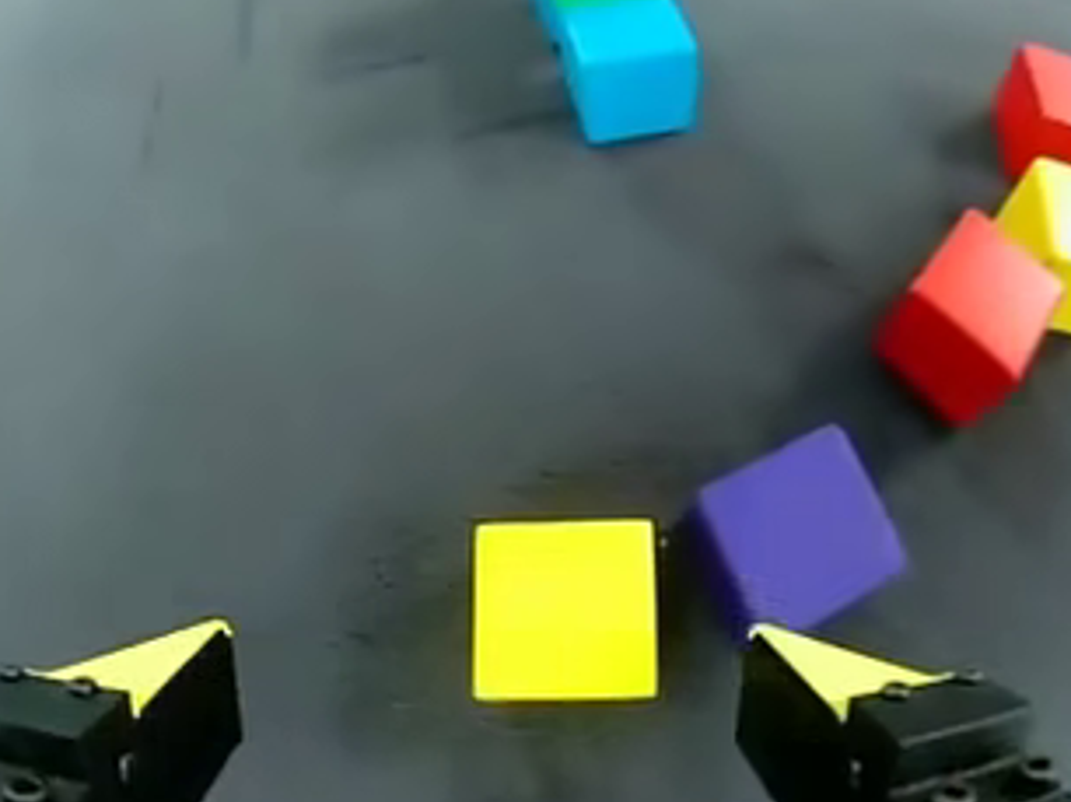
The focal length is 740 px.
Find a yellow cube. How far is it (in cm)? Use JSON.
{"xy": [565, 607], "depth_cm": 11.6}
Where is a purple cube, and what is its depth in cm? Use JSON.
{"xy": [799, 527], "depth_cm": 11.5}
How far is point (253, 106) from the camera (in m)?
0.218
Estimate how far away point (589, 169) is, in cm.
18.8
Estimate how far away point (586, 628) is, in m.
0.114
